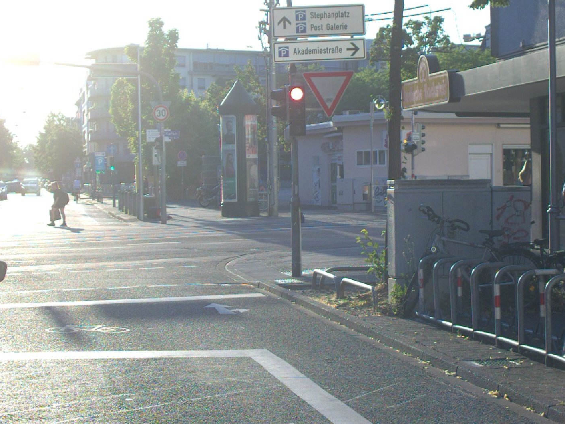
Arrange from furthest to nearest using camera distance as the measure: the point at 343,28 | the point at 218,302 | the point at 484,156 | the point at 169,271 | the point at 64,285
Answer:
the point at 484,156
the point at 169,271
the point at 343,28
the point at 64,285
the point at 218,302

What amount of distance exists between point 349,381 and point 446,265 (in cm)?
455

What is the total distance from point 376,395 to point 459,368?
142cm

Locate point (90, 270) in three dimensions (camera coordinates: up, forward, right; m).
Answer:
(-1.04, 24.34, -3.41)

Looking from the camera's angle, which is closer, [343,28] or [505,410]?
[505,410]

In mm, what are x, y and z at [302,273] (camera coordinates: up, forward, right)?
(-1022, 22993, 339)

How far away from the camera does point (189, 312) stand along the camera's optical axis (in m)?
16.7

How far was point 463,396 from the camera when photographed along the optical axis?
10.2 metres

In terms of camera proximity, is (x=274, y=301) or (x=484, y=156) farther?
(x=484, y=156)

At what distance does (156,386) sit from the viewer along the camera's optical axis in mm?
10485

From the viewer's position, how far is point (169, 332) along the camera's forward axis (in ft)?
47.1

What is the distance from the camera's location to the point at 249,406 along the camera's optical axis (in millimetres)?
9627

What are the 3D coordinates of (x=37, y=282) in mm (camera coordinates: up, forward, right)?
(-1103, 21447, -3836)

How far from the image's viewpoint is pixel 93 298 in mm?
18288

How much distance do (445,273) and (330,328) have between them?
65.3 inches

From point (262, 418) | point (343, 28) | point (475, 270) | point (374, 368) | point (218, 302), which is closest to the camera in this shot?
point (262, 418)

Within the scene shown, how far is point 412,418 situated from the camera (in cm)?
912

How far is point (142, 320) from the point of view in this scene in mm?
15471

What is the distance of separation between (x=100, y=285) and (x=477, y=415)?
12120 mm

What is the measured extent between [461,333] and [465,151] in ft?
146

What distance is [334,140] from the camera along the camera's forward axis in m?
67.8

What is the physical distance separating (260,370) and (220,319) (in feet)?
14.4

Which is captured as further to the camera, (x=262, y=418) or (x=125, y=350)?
(x=125, y=350)
